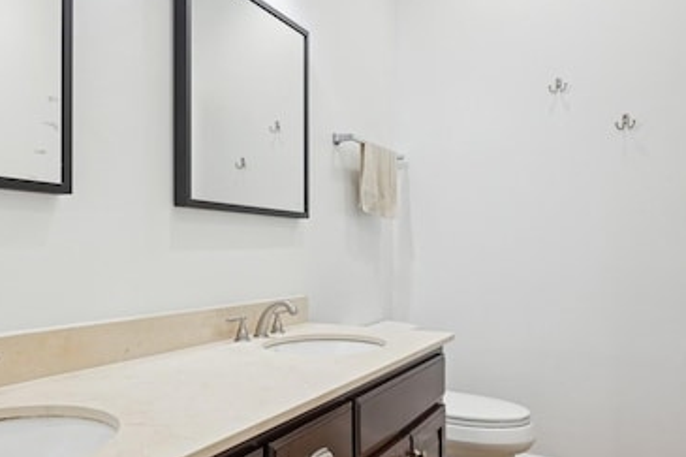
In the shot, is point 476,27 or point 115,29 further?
point 476,27

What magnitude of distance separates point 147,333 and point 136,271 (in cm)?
16

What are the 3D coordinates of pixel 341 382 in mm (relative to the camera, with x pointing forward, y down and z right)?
(1115, 311, -9)

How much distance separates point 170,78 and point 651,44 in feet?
6.65

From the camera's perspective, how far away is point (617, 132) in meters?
2.58

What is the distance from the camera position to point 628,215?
8.34 ft

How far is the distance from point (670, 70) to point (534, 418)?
1545mm

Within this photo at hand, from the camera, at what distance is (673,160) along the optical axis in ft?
8.17

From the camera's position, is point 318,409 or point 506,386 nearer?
point 318,409

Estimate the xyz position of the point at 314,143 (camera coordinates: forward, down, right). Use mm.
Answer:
(2195, -320, -122)

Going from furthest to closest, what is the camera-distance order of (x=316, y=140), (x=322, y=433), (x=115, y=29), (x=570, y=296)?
(x=570, y=296), (x=316, y=140), (x=115, y=29), (x=322, y=433)

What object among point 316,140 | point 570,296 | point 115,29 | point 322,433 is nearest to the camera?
point 322,433

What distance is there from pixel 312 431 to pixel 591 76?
2192 mm

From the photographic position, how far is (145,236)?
1.37 m

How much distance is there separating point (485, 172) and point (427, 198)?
0.29m

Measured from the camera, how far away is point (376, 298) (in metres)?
2.65

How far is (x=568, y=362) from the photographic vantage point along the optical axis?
8.52 ft

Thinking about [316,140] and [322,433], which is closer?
[322,433]

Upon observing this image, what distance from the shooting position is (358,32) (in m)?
2.61

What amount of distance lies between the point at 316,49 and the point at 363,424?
1.54 metres

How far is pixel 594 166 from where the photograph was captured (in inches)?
103

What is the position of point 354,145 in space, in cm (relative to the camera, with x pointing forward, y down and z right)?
(242, -34, 3)

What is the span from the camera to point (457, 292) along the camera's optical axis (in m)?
2.81
